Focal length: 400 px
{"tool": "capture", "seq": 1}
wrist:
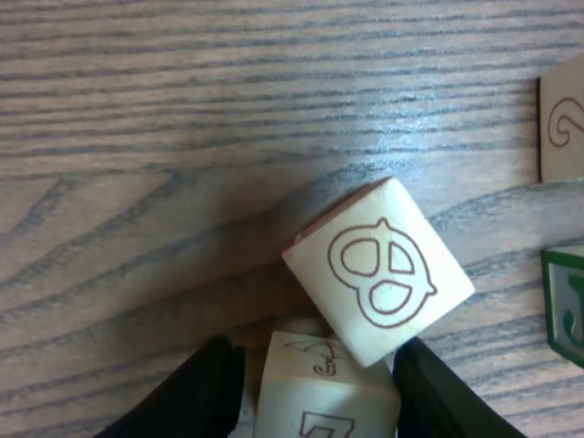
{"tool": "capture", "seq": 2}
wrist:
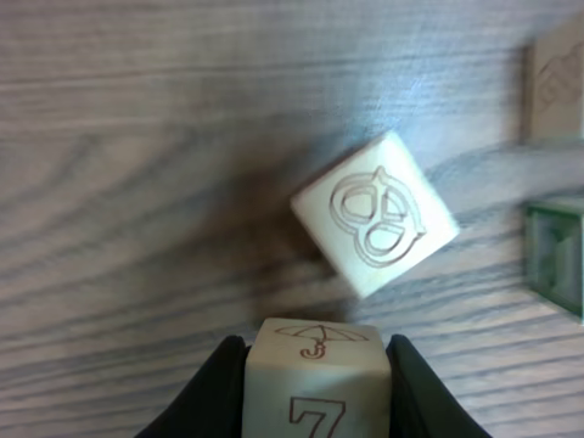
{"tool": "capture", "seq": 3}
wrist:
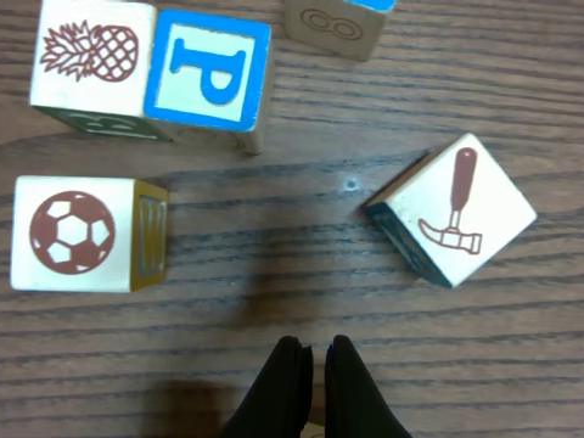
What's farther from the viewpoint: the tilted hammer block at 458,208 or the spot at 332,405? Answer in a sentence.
It would be the tilted hammer block at 458,208.

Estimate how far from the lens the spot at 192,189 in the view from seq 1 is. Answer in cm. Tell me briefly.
About 11.3 cm from the camera.

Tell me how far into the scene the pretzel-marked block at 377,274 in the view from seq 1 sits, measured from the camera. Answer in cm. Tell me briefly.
Roughly 8.1 cm.

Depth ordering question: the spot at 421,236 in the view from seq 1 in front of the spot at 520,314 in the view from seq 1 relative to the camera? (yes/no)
yes

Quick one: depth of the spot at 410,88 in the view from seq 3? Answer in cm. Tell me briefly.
Somewhere near 13.4 cm.

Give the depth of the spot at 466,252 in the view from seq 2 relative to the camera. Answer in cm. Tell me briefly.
12.4 cm, roughly.

